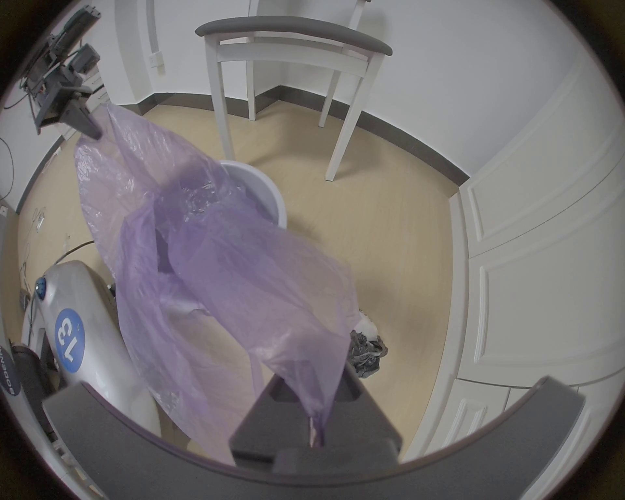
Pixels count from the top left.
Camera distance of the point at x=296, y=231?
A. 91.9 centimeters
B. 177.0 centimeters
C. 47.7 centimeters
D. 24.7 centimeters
C. 47.7 centimeters
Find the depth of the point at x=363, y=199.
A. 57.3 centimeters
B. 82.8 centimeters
A. 57.3 centimeters
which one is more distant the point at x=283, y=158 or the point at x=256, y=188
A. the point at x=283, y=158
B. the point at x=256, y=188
A. the point at x=283, y=158
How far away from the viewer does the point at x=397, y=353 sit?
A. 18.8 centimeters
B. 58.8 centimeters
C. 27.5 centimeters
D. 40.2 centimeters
D. 40.2 centimeters
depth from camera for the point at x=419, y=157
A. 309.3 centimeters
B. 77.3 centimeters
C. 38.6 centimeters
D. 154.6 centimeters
B. 77.3 centimeters
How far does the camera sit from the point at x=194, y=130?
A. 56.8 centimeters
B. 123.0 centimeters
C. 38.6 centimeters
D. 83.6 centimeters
A. 56.8 centimeters
